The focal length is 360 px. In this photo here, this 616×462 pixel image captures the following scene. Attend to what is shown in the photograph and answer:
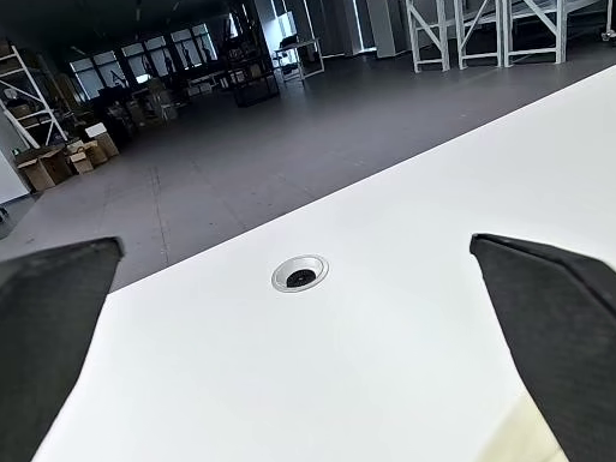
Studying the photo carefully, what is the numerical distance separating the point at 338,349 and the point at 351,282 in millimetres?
87

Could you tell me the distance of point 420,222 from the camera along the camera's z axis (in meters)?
0.420

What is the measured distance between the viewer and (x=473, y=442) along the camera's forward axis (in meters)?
0.203

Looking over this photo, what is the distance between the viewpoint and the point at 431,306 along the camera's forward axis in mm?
305

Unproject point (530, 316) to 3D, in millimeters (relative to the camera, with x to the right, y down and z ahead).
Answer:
(45, 17, 71)

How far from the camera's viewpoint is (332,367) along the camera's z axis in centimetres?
27.8

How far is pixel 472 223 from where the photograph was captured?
39.2cm

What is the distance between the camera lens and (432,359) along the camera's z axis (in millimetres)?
258

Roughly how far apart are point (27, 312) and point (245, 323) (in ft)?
0.988

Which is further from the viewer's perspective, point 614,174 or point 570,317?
point 614,174

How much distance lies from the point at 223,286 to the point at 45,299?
35.8 centimetres

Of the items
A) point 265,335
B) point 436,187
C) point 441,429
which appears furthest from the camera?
point 436,187

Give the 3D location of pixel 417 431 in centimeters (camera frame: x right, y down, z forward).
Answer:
(6.7, 12.3, 21.7)

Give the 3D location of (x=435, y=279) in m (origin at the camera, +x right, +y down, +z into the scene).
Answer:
(0.119, 0.045, 0.333)

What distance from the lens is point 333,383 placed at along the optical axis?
265 mm

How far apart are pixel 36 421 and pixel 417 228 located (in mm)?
390

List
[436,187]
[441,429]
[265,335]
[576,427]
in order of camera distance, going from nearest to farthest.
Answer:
[576,427], [441,429], [265,335], [436,187]

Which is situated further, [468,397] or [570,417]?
[468,397]

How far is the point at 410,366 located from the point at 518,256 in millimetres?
209

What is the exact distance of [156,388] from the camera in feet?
1.026

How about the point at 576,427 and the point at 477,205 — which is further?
the point at 477,205

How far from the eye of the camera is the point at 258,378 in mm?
290
